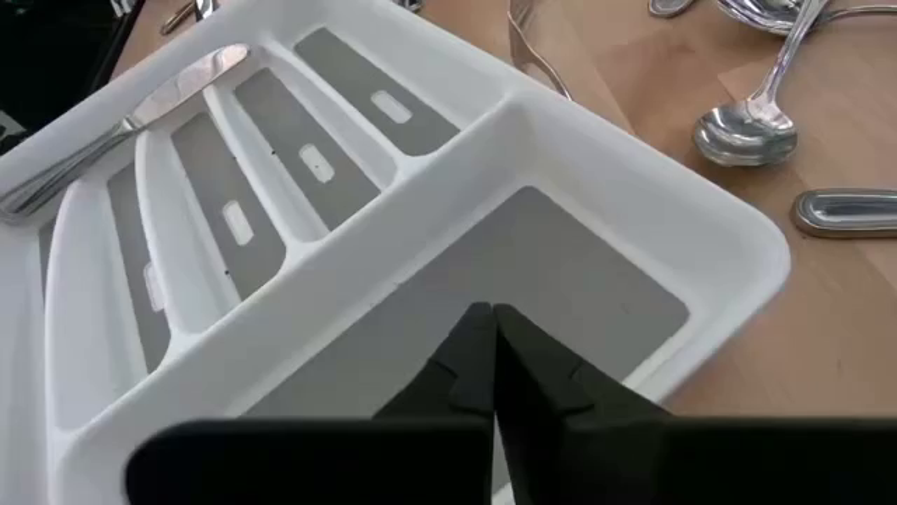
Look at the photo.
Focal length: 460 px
[request] If someone wants to set a spoon beside the blade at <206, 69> on the side opposite the gripper, which side, left or right, in the camera's view should they use?
[reply] left
[request] If the robot visits the thin handle at <836, 212> first and then the blade, which way does it travel between them, right or left?
[reply] left
[request] If only the right half of the picture were kept, would the spoon handle at <799, 34> be cropped out?
[reply] no
[request] If a level laser beam moves downward across the image from its top, which of the thin handle at <836, 212> or the blade does it cross first?
[reply] the blade
[request] Leaving out the nearer of the spoon handle at <799, 34> and the blade to the camera, is the blade the one left?
[reply] yes
